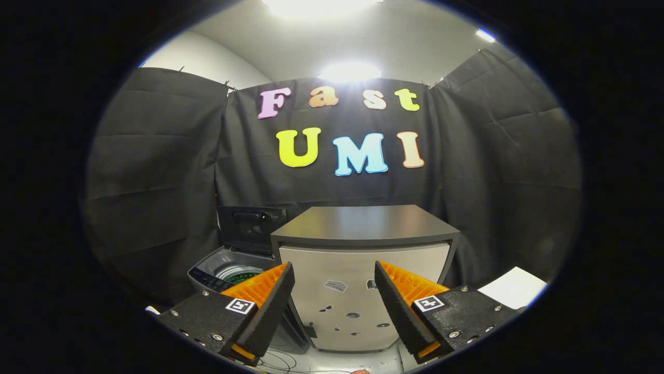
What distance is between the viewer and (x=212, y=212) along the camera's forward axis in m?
0.921

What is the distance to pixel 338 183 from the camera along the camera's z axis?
1.110m

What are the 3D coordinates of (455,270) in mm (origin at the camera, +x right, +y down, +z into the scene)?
(735, 547, 753)

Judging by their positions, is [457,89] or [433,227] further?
[457,89]

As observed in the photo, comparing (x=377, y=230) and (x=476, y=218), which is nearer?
(x=377, y=230)

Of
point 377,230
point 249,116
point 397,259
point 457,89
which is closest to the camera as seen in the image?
point 397,259

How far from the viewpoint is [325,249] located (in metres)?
0.314

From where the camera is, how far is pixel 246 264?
0.624 metres

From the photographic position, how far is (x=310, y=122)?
111.9 cm

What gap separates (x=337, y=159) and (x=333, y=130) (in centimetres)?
24.8

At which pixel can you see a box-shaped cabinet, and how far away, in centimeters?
(358, 296), 32.0 centimeters

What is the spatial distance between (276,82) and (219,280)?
1.587 metres

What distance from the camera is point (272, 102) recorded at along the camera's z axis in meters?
1.083

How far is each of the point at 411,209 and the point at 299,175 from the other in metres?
0.824

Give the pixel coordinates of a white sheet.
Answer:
[514,286]

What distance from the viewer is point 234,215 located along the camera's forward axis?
2.036ft

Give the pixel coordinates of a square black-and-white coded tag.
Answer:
(241, 305)

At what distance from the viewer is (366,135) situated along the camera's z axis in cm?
106.9

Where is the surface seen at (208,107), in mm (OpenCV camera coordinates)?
(-998, -772, 859)

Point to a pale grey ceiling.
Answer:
[415, 41]

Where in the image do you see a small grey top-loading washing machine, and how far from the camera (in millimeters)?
(228, 270), 570 millimeters

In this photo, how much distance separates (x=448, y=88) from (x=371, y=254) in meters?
1.375
